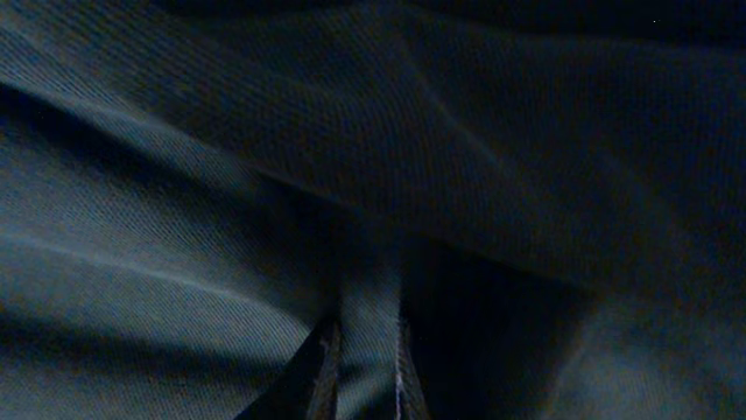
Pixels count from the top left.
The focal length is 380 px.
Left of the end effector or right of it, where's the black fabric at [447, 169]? Going by the photo, right.
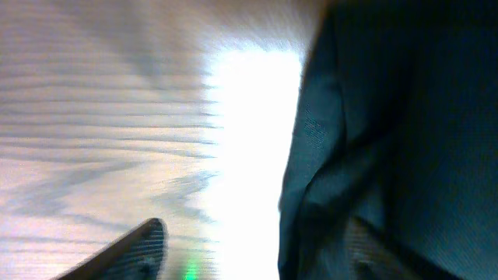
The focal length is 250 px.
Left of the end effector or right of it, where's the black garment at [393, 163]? Going by the photo, right.
